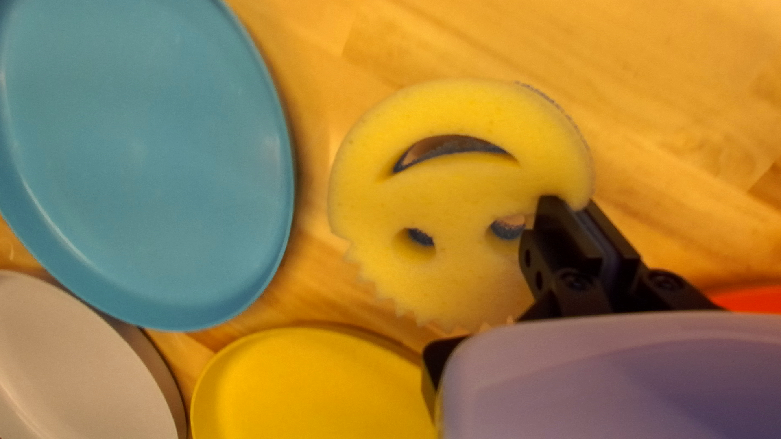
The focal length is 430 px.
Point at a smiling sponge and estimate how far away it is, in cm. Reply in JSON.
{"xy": [465, 146], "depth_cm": 16.0}
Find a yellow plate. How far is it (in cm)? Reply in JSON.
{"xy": [302, 383], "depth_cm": 32.6}
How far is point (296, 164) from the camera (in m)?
0.265
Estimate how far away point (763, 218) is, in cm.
20.6
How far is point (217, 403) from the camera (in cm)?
35.5
